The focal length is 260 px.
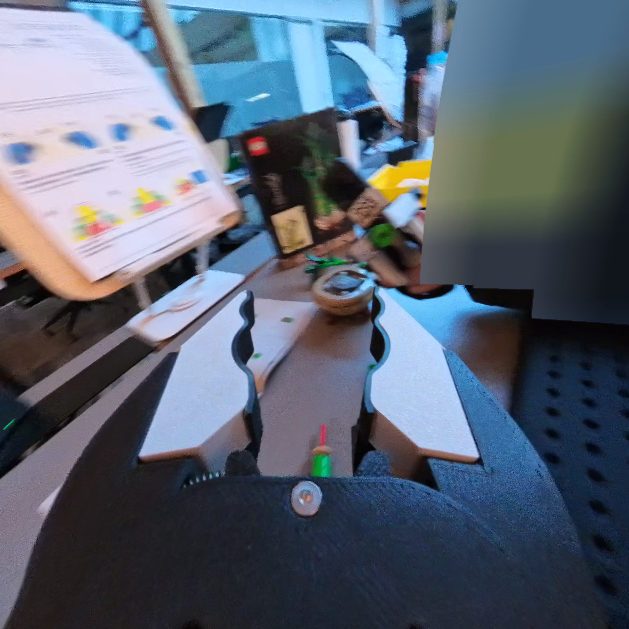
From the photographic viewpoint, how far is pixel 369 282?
387 millimetres

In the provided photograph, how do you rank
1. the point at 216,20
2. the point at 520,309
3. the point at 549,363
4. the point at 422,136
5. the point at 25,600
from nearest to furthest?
1. the point at 25,600
2. the point at 549,363
3. the point at 520,309
4. the point at 422,136
5. the point at 216,20

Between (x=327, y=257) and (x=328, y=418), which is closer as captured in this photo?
(x=328, y=418)

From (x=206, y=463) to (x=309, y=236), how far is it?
0.557 meters

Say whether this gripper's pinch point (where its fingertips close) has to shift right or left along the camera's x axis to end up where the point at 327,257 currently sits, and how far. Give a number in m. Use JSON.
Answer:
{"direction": "right", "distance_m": 0.029}

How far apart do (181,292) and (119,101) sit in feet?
1.130

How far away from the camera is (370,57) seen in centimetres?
123.1

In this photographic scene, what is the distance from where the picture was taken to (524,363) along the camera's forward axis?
271 mm

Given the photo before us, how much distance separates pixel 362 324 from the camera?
400 mm

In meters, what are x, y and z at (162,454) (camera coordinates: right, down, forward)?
(-0.035, 0.033, 0.062)

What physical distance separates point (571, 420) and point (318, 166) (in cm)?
52.7

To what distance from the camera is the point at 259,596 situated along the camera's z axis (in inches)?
1.56

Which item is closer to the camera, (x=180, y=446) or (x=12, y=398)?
(x=180, y=446)

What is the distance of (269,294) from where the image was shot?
0.534 meters

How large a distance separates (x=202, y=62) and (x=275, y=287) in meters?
5.415

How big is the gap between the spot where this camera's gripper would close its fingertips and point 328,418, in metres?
0.192

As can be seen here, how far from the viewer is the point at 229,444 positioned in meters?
0.068

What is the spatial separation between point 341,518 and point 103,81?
0.639 meters

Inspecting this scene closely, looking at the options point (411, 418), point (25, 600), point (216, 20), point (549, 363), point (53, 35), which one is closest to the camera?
point (25, 600)

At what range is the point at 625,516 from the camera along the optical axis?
0.556ft

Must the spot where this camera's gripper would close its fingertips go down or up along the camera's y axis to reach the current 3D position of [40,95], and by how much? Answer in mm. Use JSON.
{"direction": "up", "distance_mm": 288}

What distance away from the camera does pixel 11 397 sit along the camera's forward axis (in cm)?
40.2

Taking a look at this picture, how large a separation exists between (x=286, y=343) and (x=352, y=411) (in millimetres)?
148

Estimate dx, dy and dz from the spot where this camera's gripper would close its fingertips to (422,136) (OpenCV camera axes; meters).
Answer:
(0.483, -0.786, 1.031)

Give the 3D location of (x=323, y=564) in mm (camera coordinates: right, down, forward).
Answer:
(1, 40, 42)

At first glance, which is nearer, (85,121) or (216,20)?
(85,121)

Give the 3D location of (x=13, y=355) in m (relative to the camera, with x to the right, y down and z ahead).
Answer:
(-2.428, 0.334, 2.127)
